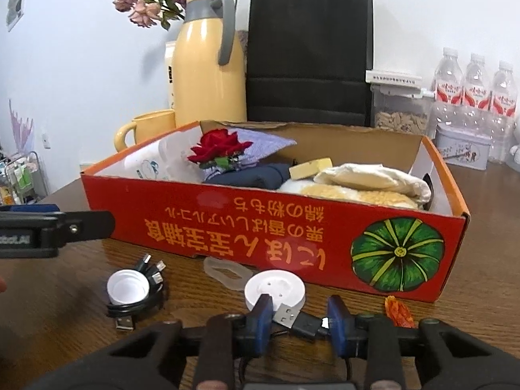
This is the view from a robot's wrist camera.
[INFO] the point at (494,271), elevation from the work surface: 0.0 cm.
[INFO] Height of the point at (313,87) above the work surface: 10.7 cm.
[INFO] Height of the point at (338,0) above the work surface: 28.8 cm.
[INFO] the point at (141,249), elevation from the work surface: 0.0 cm.
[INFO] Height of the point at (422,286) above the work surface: 1.7 cm.
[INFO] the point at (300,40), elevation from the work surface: 20.5 cm.
